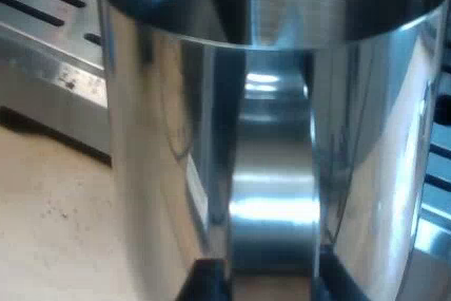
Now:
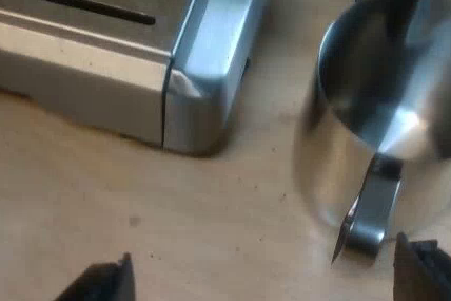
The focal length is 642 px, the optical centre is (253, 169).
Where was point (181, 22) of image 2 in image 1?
out of view
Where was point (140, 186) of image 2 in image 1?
out of view
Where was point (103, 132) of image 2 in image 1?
hidden
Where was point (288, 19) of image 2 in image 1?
out of view
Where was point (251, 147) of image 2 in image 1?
out of view
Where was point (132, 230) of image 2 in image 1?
out of view
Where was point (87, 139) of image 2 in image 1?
hidden
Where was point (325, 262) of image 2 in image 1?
out of view
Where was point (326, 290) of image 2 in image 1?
out of view
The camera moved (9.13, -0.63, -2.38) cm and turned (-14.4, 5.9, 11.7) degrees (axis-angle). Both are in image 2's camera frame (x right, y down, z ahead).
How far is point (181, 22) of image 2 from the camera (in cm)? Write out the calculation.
Match in image 1: out of view, so can't triangulate
Estimated depth ≈ 28.2 cm
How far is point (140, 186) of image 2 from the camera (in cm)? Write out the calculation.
Match in image 1: out of view, so can't triangulate
Estimated depth ≈ 31.7 cm
